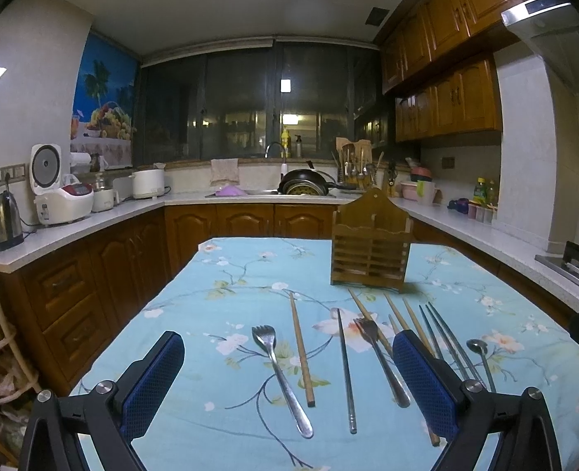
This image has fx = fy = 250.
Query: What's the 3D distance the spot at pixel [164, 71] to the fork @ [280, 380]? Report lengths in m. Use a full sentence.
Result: The distance separating the spot at pixel [164, 71] and the fork @ [280, 380] is roughly 2.605 m.
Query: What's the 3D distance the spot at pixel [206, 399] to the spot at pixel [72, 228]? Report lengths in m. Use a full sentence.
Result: The distance separating the spot at pixel [206, 399] and the spot at pixel [72, 228] is roughly 1.021 m.
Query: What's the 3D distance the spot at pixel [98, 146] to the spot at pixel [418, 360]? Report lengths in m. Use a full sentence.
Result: The distance separating the spot at pixel [98, 146] and the spot at pixel [418, 360] is roughly 2.147 m.
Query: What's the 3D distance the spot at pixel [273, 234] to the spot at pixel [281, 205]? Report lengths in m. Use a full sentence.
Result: The distance separating the spot at pixel [273, 234] and the spot at pixel [281, 205] is roughly 0.175 m.
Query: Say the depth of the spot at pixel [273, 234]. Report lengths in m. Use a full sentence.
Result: Along the camera's viewing axis, the spot at pixel [273, 234] is 1.466 m out.
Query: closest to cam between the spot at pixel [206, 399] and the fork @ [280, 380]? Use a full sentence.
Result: Of the fork @ [280, 380] and the spot at pixel [206, 399], the one nearer the lens is the spot at pixel [206, 399].
